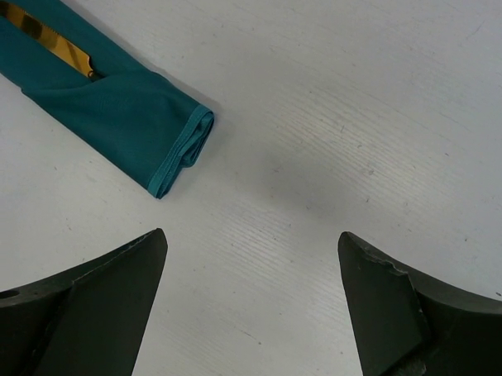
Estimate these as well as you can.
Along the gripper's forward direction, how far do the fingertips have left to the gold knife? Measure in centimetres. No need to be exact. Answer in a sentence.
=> The forward distance from the fingertips along the tool axis to the gold knife is 19 cm.
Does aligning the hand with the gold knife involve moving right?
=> Nope
